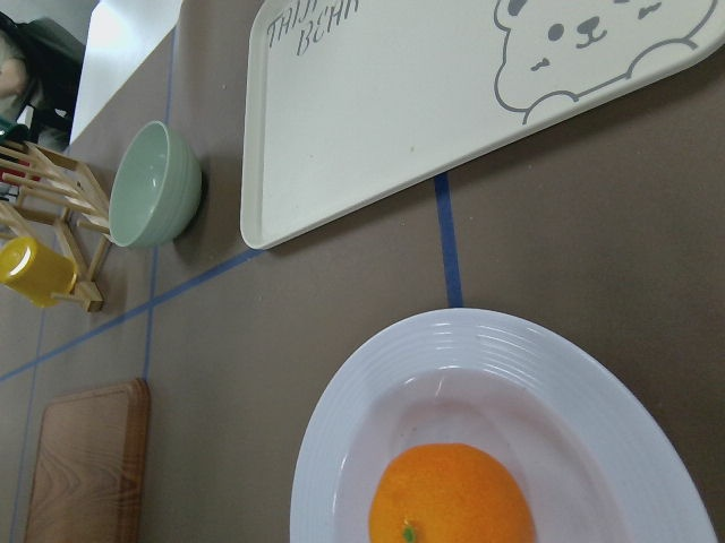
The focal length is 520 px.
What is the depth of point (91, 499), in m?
0.553
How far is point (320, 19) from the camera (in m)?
0.466
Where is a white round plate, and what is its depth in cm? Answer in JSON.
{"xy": [340, 430], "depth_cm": 30.4}
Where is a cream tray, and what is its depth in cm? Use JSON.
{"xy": [398, 102], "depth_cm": 37.2}
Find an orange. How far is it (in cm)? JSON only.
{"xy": [451, 496], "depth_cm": 22.0}
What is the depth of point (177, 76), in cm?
67.4
